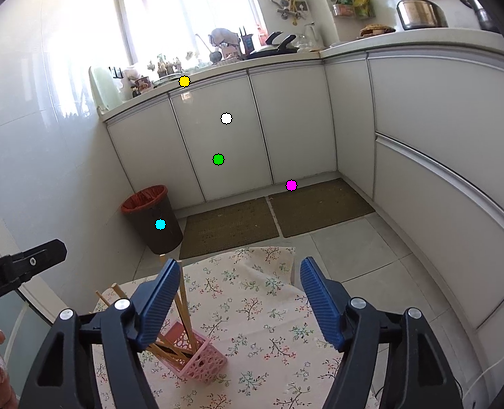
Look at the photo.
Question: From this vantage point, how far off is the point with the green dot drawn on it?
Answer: About 43.2 inches.

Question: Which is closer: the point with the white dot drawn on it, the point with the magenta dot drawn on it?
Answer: the point with the white dot drawn on it

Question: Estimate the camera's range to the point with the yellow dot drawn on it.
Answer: About 33.4 inches.

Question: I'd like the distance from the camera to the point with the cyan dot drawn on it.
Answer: Roughly 37.4 inches.

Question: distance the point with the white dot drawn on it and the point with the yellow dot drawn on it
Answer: They're about 11.5 inches apart.

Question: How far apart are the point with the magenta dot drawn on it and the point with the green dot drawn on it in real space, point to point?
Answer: That's roughly 18.1 inches.

